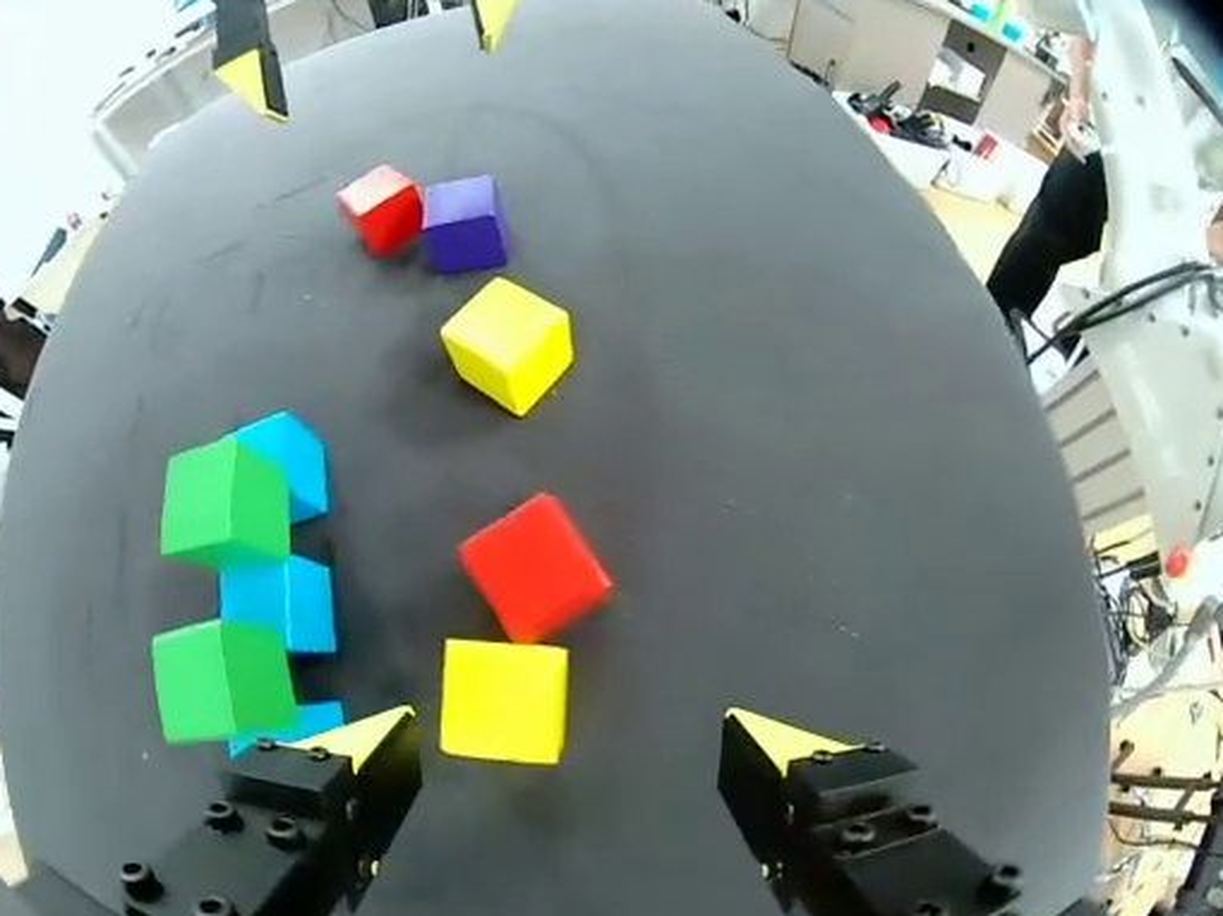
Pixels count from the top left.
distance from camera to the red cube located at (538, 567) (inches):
5.2
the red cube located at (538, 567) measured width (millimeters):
31
